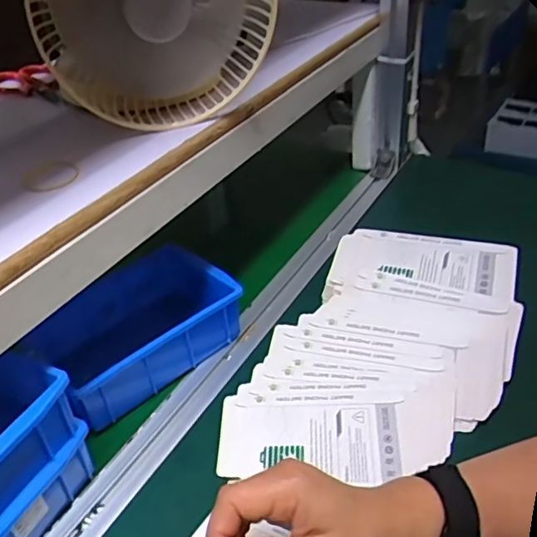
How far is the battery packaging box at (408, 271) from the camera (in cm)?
61.1
